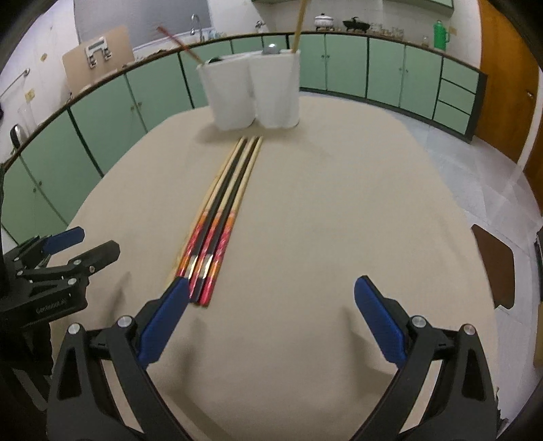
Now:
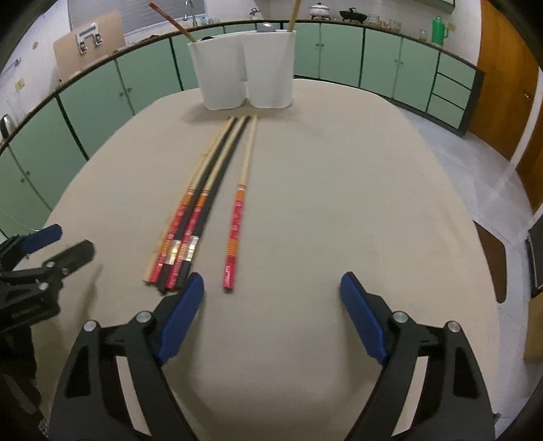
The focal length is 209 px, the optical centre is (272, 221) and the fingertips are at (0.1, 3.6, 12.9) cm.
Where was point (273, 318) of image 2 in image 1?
[281, 324]
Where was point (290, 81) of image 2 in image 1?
[296, 101]
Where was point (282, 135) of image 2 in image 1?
[290, 156]
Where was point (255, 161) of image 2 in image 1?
[266, 182]
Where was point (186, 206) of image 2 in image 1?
[202, 225]
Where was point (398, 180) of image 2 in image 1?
[400, 196]
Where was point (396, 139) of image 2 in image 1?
[400, 155]
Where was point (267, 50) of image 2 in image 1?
[273, 72]
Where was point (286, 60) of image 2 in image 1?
[291, 82]
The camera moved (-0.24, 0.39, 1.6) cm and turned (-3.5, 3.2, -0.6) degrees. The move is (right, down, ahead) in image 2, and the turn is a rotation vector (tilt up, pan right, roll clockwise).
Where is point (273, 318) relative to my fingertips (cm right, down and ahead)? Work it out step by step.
In image 1: (281, 324)
Lens distortion: small
Without the rotation = (281, 324) rotated by (3.5, -3.2, 0.6) degrees = (268, 309)
Disparity in y = 309 - 318 = -9 px, too small to triangulate
Estimated depth ≈ 11.1 cm
Right of the camera ≈ 0.1 cm
Down from the camera ≈ 5.6 cm
Offset = (right, down, depth) - fingertips = (0.1, 5.6, 11.1) - (0.1, 3.6, 12.9) = (0.0, 2.0, -1.8) cm
If I closed now, would that point be between the fingertips? maybe
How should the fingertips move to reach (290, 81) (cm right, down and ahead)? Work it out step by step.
In image 1: (296, 101)
Lens distortion: too large to triangulate
Estimated depth ≈ 25.1 cm
Right of the camera ≈ 2.6 cm
Down from the camera ≈ -20.3 cm
Offset = (right, down, depth) - fingertips = (2.6, -20.3, 25.1) - (0.1, 3.6, 12.9) = (2.5, -23.9, 12.2) cm
If I closed now, would that point be between the fingertips? no
